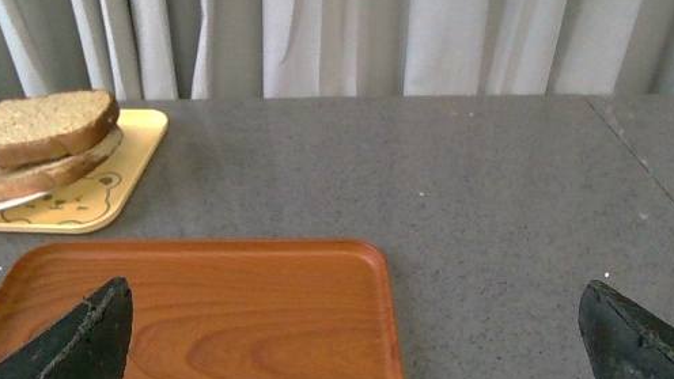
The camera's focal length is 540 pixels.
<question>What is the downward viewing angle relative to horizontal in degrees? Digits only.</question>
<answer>36</answer>
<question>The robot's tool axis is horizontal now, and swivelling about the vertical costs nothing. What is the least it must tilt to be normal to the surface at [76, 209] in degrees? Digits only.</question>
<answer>89</answer>
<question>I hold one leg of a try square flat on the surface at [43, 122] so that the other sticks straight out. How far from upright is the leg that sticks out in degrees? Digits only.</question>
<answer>8</answer>
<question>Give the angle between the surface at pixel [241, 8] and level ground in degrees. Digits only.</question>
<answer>88</answer>
